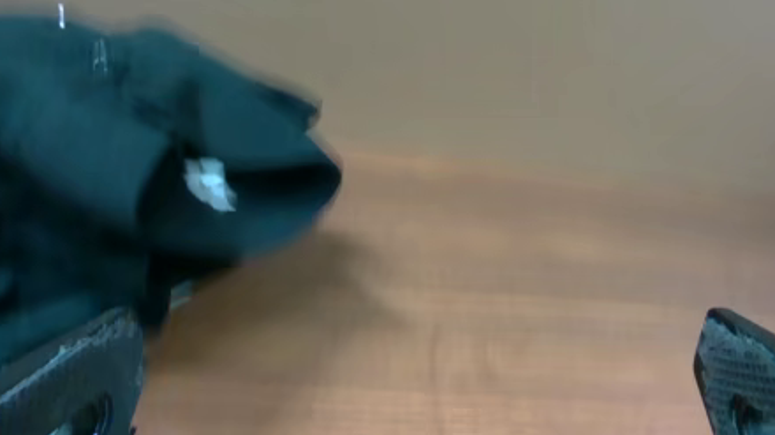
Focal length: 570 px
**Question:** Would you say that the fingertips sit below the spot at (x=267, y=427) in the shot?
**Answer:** No.

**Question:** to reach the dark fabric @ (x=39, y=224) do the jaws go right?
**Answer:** No.

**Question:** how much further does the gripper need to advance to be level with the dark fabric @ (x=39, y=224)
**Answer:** 13.6 cm.

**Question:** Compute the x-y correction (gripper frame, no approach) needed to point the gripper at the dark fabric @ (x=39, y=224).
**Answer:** 17.0 cm left; 7.3 cm down.

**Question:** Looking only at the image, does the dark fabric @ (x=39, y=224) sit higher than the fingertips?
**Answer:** Yes.

